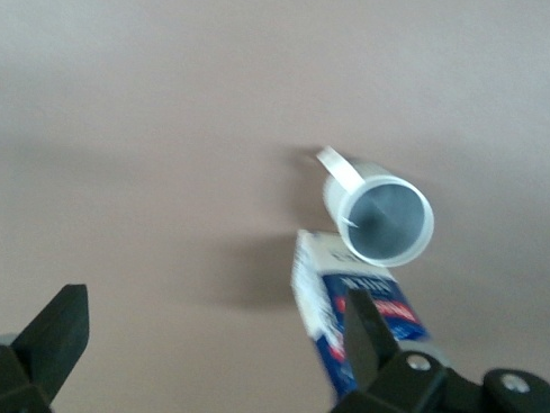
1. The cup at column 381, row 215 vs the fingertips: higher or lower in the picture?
Higher.
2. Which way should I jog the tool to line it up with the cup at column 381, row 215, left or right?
Right.
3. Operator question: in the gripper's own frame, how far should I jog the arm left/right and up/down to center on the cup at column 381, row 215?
Right: 6.4 inches; down: 1.6 inches.
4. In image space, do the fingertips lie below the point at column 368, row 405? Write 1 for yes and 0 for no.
0.
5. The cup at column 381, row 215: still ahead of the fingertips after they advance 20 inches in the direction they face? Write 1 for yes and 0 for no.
0
